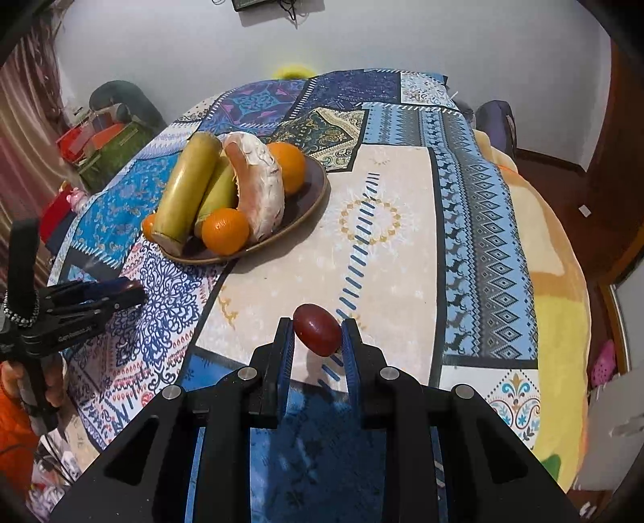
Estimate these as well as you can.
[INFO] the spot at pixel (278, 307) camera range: 17.8 centimetres.
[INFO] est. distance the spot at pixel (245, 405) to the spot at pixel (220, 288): 14.5 centimetres.
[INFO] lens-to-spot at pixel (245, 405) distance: 6.3 centimetres.
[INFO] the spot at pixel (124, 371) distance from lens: 16.0 centimetres.
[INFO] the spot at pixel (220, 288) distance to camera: 19.4 centimetres.
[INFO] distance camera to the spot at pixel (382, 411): 6.1 centimetres.
